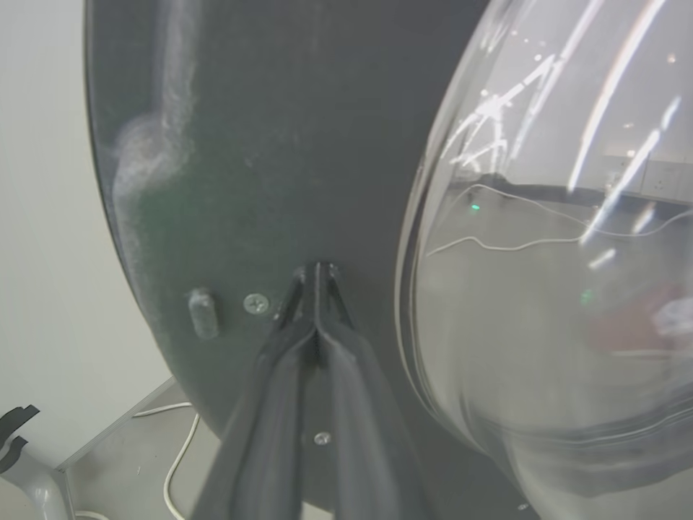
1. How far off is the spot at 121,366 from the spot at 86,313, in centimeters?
approx. 16.2 centimeters
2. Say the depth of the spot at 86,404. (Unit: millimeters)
approx. 682 millimeters
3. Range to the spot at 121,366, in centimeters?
approx. 70.7 centimeters
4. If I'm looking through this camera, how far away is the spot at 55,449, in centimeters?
approx. 65.7 centimeters
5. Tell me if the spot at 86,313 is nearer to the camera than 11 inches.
nope
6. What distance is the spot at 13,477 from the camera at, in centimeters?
approx. 57.5 centimeters
